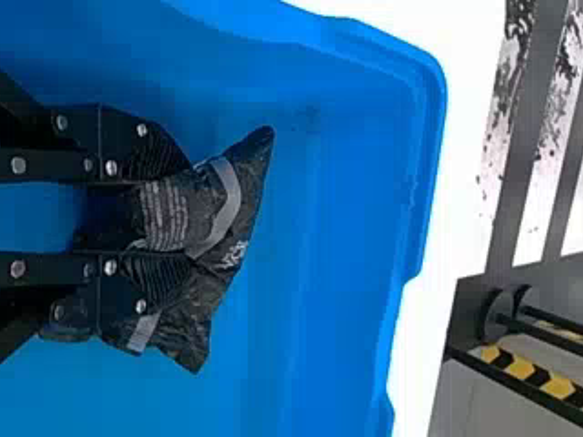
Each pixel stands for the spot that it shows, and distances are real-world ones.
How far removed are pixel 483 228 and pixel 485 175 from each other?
0.252m

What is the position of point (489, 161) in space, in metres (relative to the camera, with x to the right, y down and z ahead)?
(0.857, -0.250, 1.657)

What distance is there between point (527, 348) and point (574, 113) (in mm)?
1357

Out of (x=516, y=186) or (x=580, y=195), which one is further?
(x=580, y=195)

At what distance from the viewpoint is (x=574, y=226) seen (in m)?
2.337

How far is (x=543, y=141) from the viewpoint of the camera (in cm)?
188.4

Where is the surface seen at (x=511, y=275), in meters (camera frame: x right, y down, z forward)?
(1.157, 0.303, 2.008)

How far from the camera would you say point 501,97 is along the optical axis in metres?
1.611

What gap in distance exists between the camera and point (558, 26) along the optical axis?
68.17 inches

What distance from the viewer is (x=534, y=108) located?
177.7 centimetres

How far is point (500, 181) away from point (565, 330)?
1247mm

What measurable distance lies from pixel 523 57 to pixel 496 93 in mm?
240

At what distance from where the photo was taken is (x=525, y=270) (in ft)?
6.863

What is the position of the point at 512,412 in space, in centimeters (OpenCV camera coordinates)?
(122.8, 107.9, 210.7)

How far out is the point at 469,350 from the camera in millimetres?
1944

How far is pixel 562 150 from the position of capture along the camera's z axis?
2021mm

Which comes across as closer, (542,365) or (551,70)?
(551,70)

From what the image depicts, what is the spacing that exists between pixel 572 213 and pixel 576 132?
1.698ft

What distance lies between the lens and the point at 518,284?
6.815 ft

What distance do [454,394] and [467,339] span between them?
293 mm
